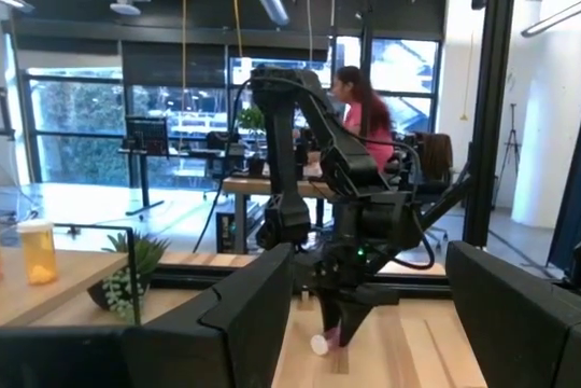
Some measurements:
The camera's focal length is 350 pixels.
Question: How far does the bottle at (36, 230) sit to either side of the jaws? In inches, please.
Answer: left 12

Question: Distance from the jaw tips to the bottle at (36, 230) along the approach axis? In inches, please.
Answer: 8

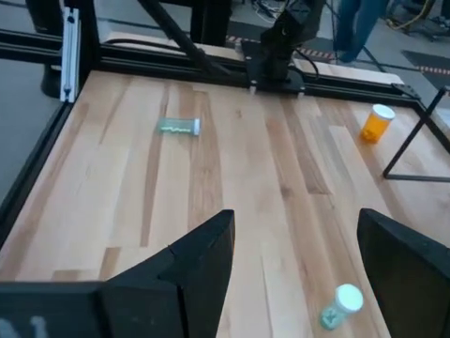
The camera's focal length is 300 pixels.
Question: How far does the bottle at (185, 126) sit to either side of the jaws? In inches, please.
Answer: left 6

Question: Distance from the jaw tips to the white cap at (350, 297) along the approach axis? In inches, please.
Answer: 5

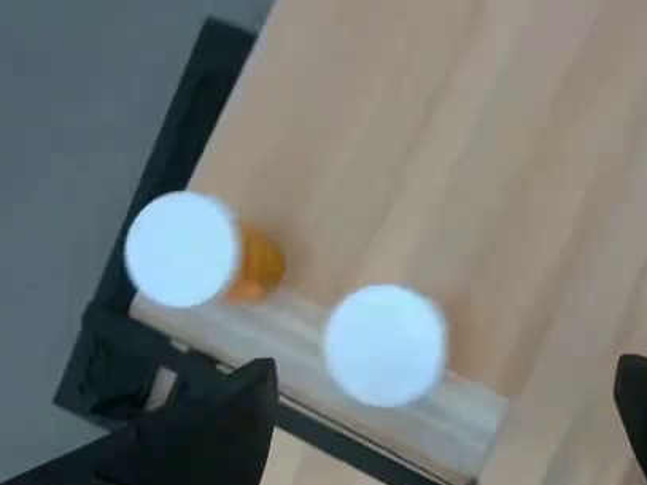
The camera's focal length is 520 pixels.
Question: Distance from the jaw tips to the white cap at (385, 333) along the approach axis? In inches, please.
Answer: 3

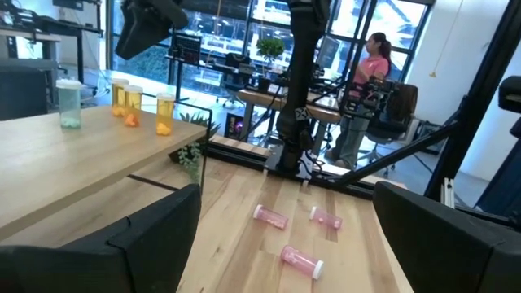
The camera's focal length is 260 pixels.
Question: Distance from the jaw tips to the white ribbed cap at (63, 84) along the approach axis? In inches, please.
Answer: 10

